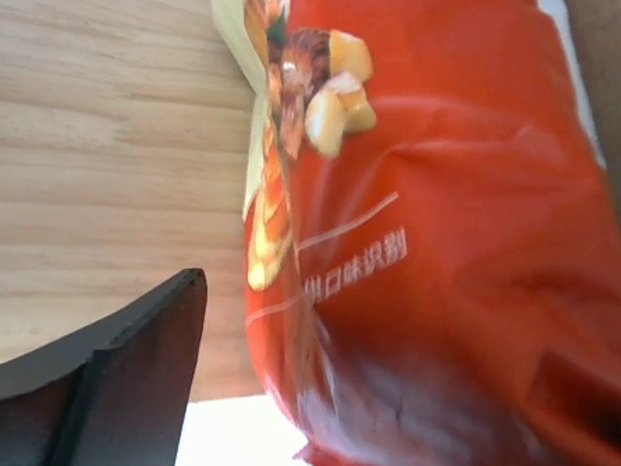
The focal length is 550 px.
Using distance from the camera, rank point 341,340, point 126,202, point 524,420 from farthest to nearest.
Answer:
point 126,202, point 341,340, point 524,420

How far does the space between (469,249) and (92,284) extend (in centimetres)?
17.0

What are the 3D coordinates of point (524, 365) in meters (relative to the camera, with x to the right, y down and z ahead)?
(0.027, 0.017, 0.069)

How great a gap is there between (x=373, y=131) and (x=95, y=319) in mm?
157

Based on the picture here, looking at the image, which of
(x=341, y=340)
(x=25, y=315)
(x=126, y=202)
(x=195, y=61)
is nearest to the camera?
(x=341, y=340)

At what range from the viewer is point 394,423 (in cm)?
8.3

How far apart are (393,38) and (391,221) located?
3.3 cm

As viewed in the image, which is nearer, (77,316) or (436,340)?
(436,340)

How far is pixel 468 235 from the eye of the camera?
7.7 cm

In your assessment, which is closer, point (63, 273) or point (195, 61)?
point (63, 273)

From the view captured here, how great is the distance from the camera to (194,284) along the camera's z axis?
0.466 feet

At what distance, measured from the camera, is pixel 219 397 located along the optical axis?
217 mm

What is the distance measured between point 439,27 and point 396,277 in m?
0.043

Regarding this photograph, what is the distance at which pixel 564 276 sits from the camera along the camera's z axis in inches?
2.95

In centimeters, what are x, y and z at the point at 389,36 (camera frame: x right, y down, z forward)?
(1.4, -3.4, 9.2)

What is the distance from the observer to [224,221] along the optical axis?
0.236m

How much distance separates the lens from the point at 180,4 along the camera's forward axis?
0.259 m

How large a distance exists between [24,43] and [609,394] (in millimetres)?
244

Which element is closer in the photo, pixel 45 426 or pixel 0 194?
pixel 45 426

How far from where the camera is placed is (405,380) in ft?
0.260

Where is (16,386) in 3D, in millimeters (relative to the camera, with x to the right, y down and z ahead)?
(-40, 21, 76)

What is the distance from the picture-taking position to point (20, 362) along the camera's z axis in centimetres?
9.0
